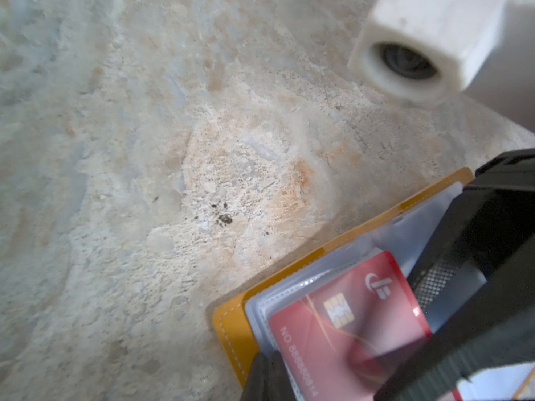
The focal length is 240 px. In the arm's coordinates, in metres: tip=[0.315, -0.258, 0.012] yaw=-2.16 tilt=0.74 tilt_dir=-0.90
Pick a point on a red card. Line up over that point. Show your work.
Red card: at (342, 333)
Spot straight below the gripper: (259, 360)
Offset right in the image ≈ 0.026 m
Offset up in the image ≈ 0.011 m
Image right, in the arm's axes = (cos(yaw), sin(yaw)) = (cos(-2.16), sin(-2.16)) = (-0.556, -0.831)
Image up, in the arm's axes = (-sin(yaw), cos(yaw)) = (0.831, -0.556)
Move = offset right × image right + offset up × image up = 0.026 × (-0.556, -0.831) + 0.011 × (0.831, -0.556) = (-0.005, -0.028) m
New position = tip + move = (0.315, -0.258) + (-0.005, -0.028) = (0.310, -0.286) m
Length of the move = √((-0.005)² + (-0.028)²) = 0.028 m
Already lined up (within 0.02 m)? 0.028 ≥ 0.02, so no
